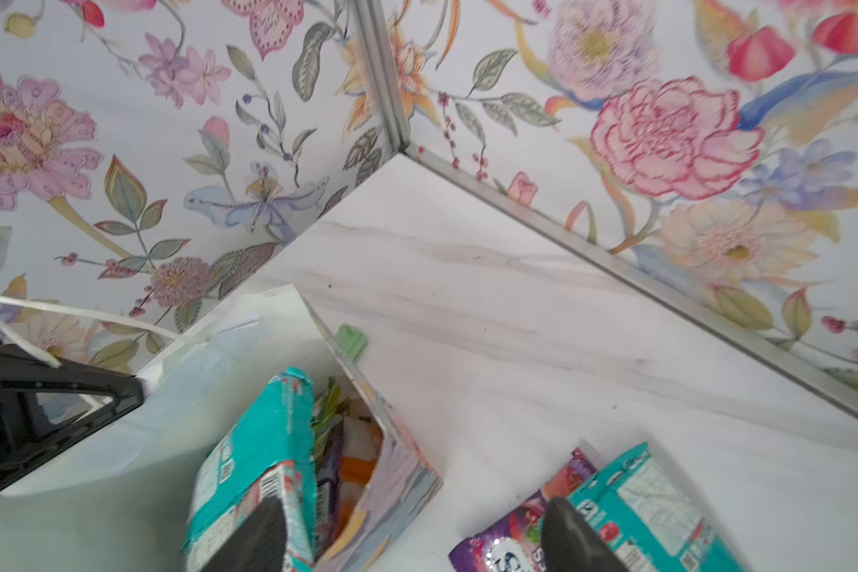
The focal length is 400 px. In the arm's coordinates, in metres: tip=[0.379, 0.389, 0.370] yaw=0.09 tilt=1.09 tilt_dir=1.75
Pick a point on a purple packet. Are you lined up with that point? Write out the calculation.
Purple packet: at (499, 558)
Spot straight below the gripper: (470, 571)
Error right in the picture ≈ 0.027 m
Error up in the picture ≈ 0.009 m
Picture right, in the arm's axes = (cos(yaw), sin(yaw)) = (cos(0.09), sin(0.09)) = (0.996, 0.090)
Picture up, in the arm's axes = (-sin(yaw), cos(yaw)) = (-0.090, 0.996)
Move = error right * picture right + error up * picture up = 0.027 * (0.996, 0.090) + 0.009 * (-0.090, 0.996) = (0.026, 0.011) m
Target = tip + move = (0.379, 0.389) + (0.026, 0.011) = (0.405, 0.400) m
Length of the move = sqrt(0.026^2 + 0.011^2) = 0.028 m
Lined up (within 0.02 m)? 0.028 >= 0.02, so no
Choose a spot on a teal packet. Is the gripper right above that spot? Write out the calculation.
Teal packet: at (644, 516)
Spot straight below the gripper: (470, 571)
Error right in the picture ≈ 0.155 m
Error up in the picture ≈ 0.034 m
Picture right, in the arm's axes = (cos(yaw), sin(yaw)) = (cos(0.09), sin(0.09)) = (0.996, 0.090)
Picture up, in the arm's axes = (-sin(yaw), cos(yaw)) = (-0.090, 0.996)
Move = error right * picture right + error up * picture up = 0.155 * (0.996, 0.090) + 0.034 * (-0.090, 0.996) = (0.151, 0.048) m
Target = tip + move = (0.379, 0.389) + (0.151, 0.048) = (0.530, 0.437) m
Length of the move = sqrt(0.151^2 + 0.048^2) = 0.158 m
Lined up (within 0.02 m)? 0.158 >= 0.02, so no
